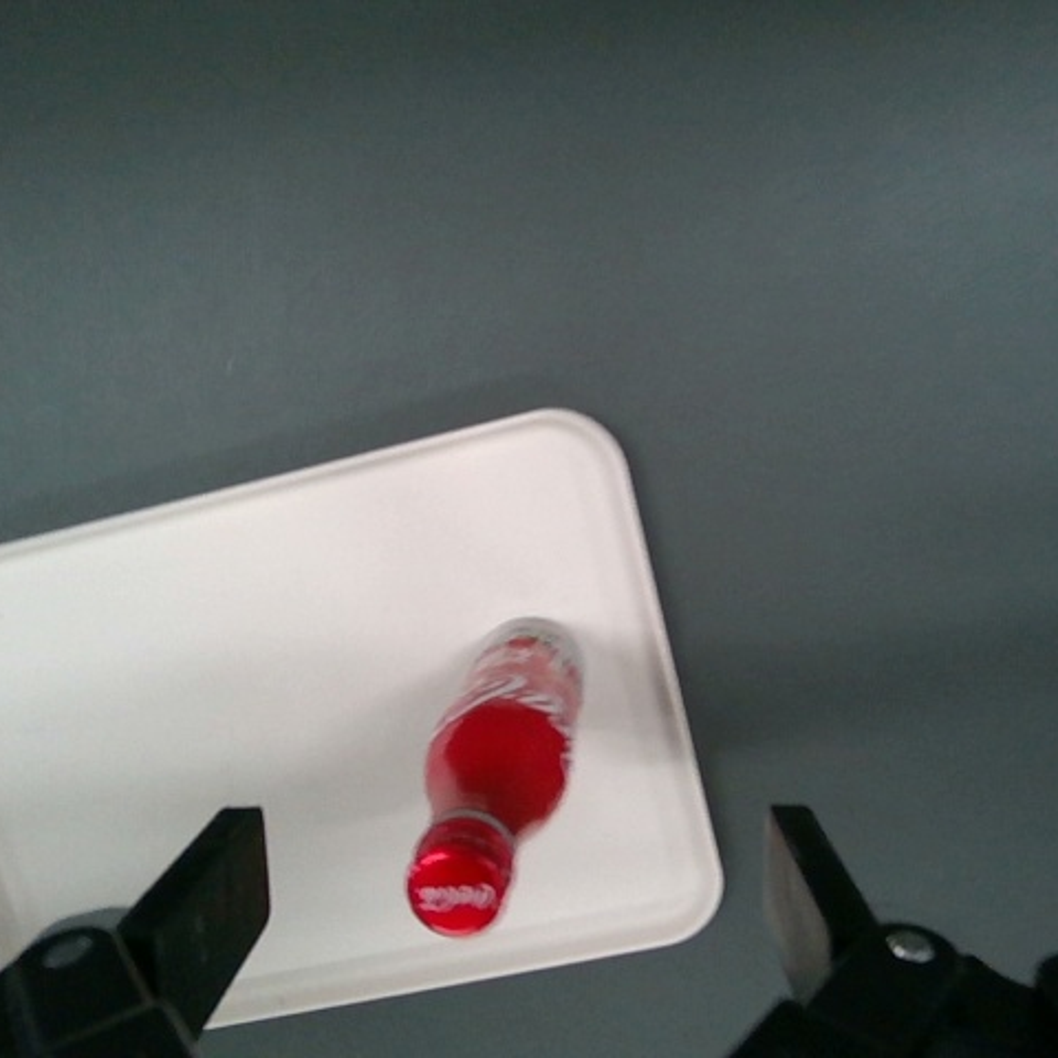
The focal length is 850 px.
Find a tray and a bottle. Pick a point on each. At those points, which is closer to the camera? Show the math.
Tray: pixel (106, 682), depth ≈ 41.2 cm
Bottle: pixel (499, 750), depth ≈ 26.8 cm
Comparison: 26.8 < 41.2
Answer: bottle
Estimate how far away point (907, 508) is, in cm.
38.4
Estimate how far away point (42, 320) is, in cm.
38.7
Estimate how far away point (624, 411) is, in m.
0.383
